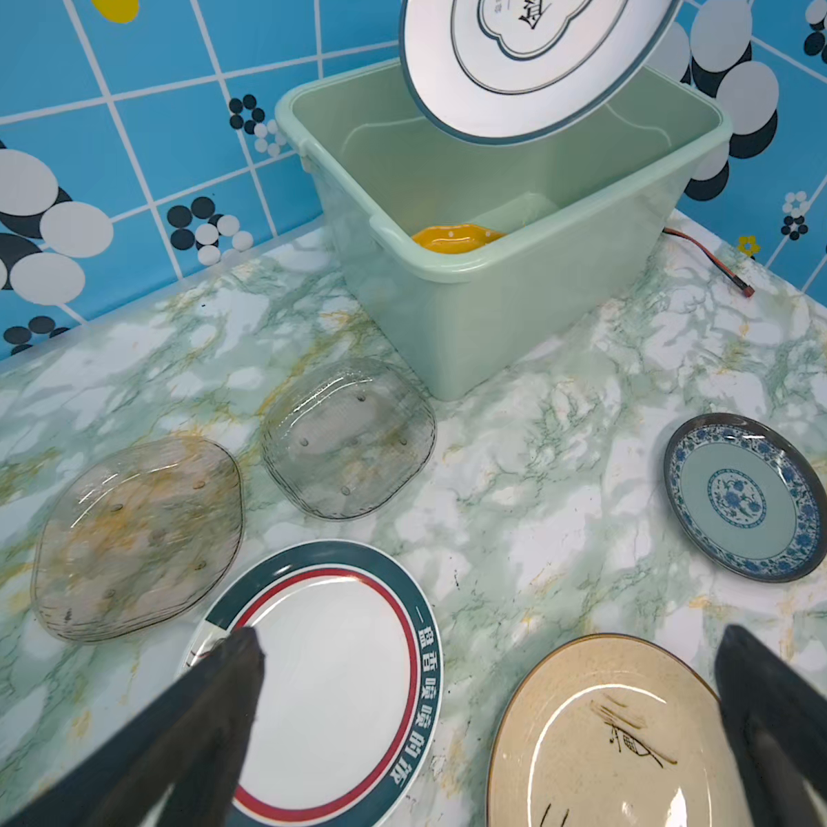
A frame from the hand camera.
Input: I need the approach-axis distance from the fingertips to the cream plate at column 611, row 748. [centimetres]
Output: Approximately 12.1 centimetres.
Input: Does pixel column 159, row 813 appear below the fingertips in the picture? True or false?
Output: True.
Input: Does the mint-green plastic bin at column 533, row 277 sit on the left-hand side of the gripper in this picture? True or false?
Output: false
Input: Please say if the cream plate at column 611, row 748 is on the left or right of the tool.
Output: For the cream plate at column 611, row 748, it's right.
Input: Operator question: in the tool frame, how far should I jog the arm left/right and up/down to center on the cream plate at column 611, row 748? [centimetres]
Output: Shift 9.3 centimetres right and 26.9 centimetres down.
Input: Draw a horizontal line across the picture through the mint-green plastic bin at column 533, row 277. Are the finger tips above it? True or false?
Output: False.
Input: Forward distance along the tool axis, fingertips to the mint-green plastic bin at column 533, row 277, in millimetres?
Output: 323 millimetres forward.
